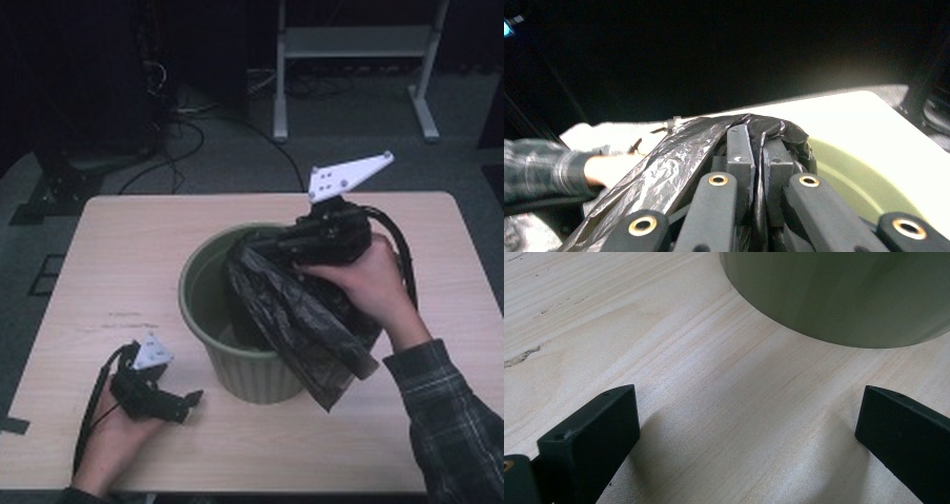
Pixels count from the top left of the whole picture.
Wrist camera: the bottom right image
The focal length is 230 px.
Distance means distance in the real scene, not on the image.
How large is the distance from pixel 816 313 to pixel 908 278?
0.116 feet

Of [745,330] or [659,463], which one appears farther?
[745,330]

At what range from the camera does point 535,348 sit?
12.0cm

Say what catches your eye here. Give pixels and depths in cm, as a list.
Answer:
- green bin (841, 294): 9.4 cm

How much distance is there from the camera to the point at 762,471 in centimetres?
9.3

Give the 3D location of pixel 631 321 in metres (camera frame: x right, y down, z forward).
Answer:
(-0.054, -0.032, 0.128)

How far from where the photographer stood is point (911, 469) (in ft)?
0.219

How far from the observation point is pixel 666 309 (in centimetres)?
13.3

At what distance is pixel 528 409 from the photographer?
0.345ft

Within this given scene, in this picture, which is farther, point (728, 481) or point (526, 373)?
point (526, 373)

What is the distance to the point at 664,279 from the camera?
5.65 inches

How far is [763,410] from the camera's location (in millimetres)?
105

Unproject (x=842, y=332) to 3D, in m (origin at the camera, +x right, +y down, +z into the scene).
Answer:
(0.057, -0.023, 0.112)

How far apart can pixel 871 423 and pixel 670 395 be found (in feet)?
0.273

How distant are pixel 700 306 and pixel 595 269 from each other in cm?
7.7

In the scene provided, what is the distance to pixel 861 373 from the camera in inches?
4.46

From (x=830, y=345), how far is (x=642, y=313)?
4.18 inches
